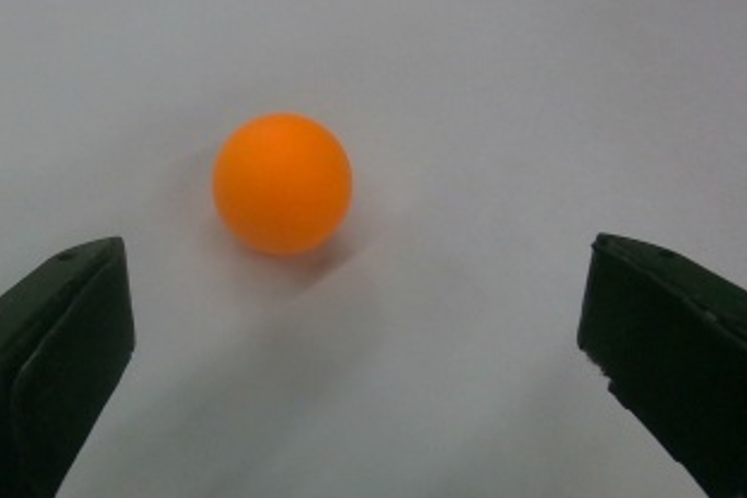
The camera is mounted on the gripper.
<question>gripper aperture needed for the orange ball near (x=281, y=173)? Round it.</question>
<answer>4 centimeters</answer>
